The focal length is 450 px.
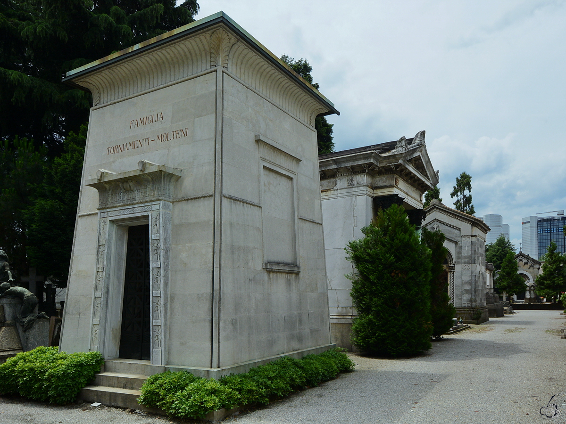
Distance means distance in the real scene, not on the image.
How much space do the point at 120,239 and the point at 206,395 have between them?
155 inches

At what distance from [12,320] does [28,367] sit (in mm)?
4325

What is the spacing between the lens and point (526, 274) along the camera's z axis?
2638 inches

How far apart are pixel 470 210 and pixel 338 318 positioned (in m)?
30.7

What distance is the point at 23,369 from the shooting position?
8289mm

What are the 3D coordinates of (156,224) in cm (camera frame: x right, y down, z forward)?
(-238, 23, 841)

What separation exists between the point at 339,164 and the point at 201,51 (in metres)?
8.19

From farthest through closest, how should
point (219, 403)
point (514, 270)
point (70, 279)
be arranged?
point (514, 270)
point (70, 279)
point (219, 403)

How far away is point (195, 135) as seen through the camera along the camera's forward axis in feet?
28.5

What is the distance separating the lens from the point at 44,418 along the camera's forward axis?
709 centimetres

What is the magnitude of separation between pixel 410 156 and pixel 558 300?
143 ft

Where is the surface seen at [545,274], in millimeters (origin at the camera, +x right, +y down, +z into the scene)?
(28949, 6957, 49562)

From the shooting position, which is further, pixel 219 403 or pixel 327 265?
pixel 327 265

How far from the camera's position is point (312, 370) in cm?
899

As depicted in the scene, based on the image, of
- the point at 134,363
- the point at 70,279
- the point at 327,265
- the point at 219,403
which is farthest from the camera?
the point at 327,265

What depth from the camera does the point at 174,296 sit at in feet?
26.8

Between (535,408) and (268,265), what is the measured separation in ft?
16.9

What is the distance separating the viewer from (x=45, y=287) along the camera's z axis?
2234 centimetres

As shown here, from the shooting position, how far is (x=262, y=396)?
24.6 ft

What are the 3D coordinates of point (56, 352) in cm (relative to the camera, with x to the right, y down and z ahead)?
(-467, 291, 927)

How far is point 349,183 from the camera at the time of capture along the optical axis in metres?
16.0

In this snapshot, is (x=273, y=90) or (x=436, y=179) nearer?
(x=273, y=90)

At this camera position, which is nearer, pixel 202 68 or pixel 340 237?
pixel 202 68
